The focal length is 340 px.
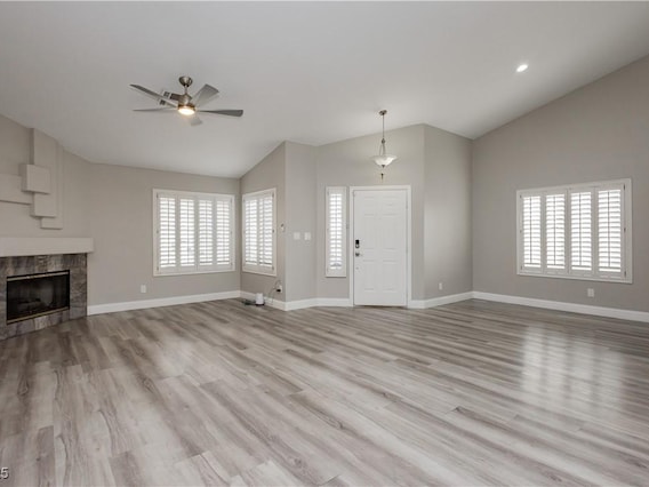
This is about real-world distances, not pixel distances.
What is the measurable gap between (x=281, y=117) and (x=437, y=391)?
4.12 meters

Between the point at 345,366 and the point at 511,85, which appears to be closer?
the point at 345,366

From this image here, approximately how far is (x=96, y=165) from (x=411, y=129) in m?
5.50

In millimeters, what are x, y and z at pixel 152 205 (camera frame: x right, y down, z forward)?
(-3221, -716, 6155)

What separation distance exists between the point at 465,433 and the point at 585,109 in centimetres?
599

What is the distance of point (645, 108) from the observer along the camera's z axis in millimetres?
5223

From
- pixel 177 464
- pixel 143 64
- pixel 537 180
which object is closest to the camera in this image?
pixel 177 464

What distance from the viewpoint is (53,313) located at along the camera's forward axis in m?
4.85

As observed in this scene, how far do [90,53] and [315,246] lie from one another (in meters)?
4.23

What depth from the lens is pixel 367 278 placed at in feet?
20.5

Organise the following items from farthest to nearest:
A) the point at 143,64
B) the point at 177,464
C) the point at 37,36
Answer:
1. the point at 143,64
2. the point at 37,36
3. the point at 177,464

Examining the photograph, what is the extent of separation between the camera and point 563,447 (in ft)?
6.86

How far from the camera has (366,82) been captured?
4.35m

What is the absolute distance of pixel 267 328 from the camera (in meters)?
4.75

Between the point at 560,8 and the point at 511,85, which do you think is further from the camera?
the point at 511,85

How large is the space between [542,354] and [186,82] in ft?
15.8

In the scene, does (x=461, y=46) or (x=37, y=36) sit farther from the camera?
(x=461, y=46)

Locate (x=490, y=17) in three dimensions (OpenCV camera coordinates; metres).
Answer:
(1.71, -2.33, 3.57)

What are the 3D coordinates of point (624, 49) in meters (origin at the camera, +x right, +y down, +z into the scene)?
(4.17, -2.70, 4.90)

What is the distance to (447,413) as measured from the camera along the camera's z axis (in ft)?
8.09

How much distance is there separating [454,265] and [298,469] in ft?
18.4

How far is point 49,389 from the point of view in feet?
9.00

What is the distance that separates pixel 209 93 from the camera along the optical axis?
3198mm
